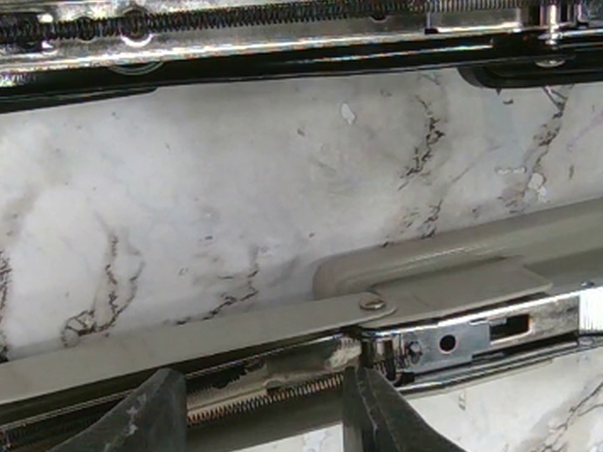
the surface at (46, 121) camera depth (centimetres) = 15.2
the surface at (276, 226) z distance from camera (centimetres) = 17.2
Distance (the surface at (276, 226), the surface at (588, 267)) (centimetres) = 7.6
farthest of the surface at (566, 162) and the surface at (129, 350) = surface at (566, 162)
line length the surface at (313, 238) to the surface at (129, 350) (centimetres) = 5.1
the surface at (381, 225) camera distance (centimetres) = 18.0
the surface at (46, 121)–the surface at (566, 162) distance (centimetres) = 12.6
the surface at (313, 238) depth (from camera) (centimetres) = 17.6
